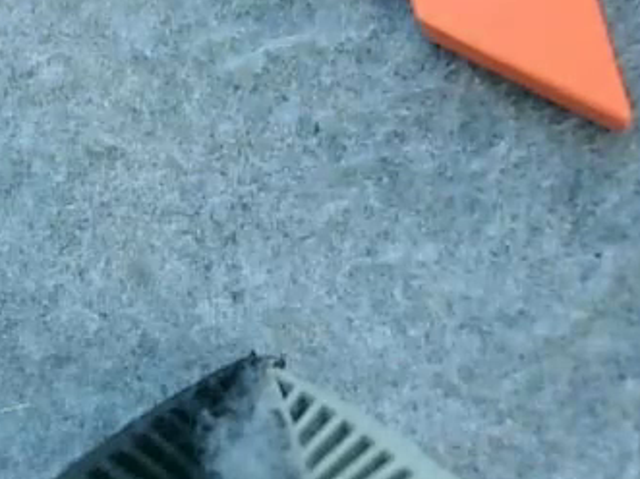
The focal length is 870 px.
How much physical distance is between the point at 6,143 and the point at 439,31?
0.263 ft

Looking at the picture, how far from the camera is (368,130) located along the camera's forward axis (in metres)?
0.14

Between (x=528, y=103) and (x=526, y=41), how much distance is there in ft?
0.04

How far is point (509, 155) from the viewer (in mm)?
134

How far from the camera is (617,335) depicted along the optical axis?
0.419ft

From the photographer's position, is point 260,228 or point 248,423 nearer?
point 248,423

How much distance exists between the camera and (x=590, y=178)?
0.13 metres

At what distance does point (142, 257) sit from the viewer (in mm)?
148

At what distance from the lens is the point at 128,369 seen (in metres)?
0.15

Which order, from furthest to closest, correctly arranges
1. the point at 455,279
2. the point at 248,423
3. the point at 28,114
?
the point at 28,114
the point at 455,279
the point at 248,423

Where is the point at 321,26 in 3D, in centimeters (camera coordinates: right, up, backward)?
(0.0, 3.5, -14.3)

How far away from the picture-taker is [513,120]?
13.4 centimetres

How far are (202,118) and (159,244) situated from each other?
0.074ft

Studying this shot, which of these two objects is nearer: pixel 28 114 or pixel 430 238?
pixel 430 238

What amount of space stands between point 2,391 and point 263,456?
0.07m

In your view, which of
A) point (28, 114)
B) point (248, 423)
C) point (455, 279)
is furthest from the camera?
point (28, 114)

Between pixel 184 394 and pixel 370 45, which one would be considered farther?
pixel 370 45

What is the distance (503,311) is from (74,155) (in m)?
0.08

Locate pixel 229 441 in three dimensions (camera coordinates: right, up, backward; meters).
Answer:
(-0.012, -0.026, -0.112)

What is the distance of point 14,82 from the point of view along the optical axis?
0.16 m

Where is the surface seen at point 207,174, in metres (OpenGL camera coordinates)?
(-0.019, 0.011, -0.146)

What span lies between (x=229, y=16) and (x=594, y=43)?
6.0 centimetres

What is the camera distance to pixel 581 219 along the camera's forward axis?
131 mm
